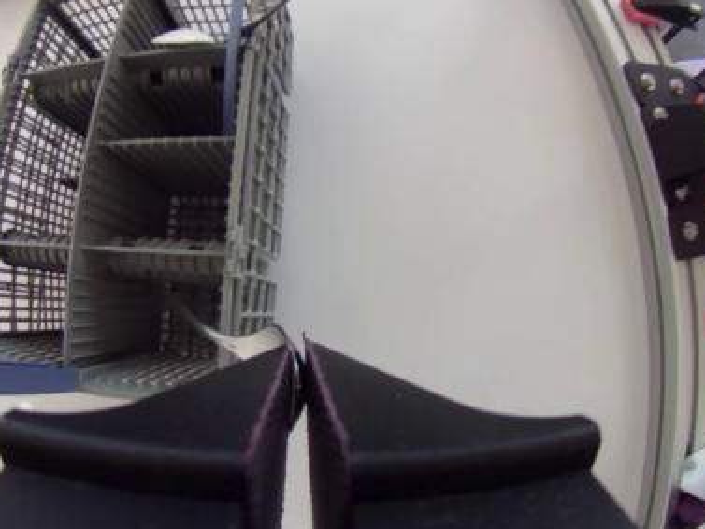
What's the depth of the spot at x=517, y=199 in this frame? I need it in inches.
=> I'd say 11.3 in.
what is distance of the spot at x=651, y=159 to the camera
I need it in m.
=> Roughly 0.256 m from the viewpoint.
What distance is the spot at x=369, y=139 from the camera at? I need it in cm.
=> Approximately 28.7 cm.
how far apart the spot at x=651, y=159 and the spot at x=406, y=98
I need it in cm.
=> My estimate is 19.7 cm.
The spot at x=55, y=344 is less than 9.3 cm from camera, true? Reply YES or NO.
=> NO
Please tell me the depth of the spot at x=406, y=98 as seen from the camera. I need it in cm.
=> It's about 29.2 cm away.
